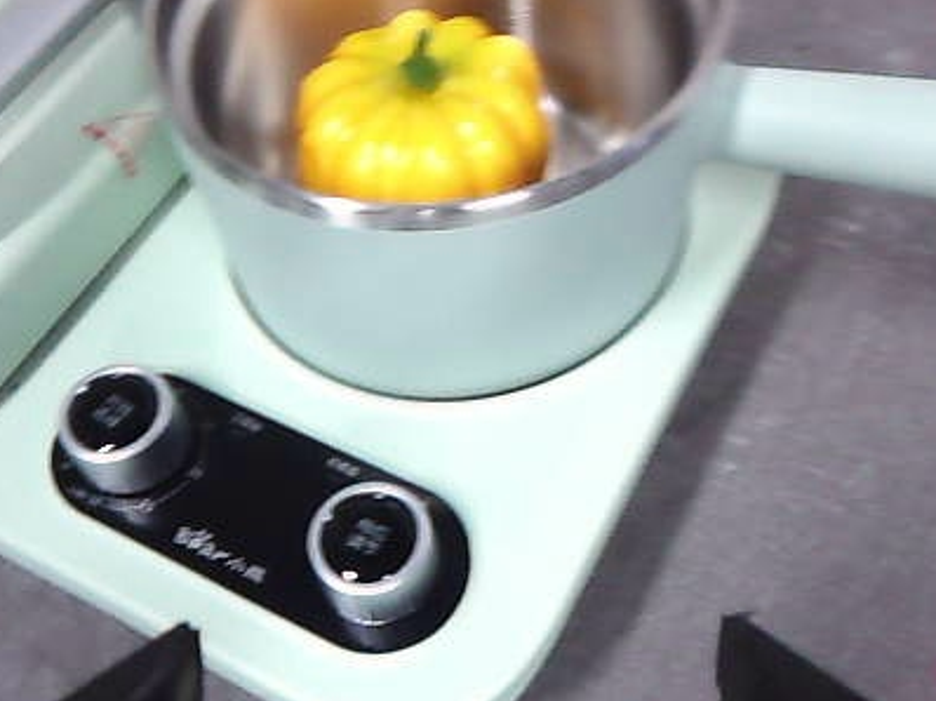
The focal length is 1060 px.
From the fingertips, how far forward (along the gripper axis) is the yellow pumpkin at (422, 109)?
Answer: 21.9 cm.
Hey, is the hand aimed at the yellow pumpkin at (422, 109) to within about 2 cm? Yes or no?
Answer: No.
